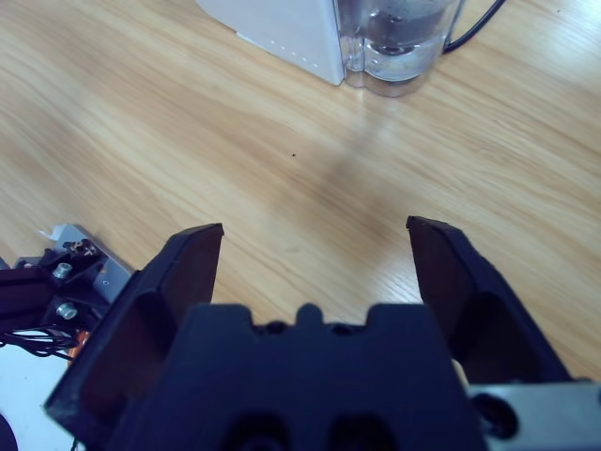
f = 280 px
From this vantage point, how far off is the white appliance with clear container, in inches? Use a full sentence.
Looking through the camera, the white appliance with clear container is about 7.6in away.
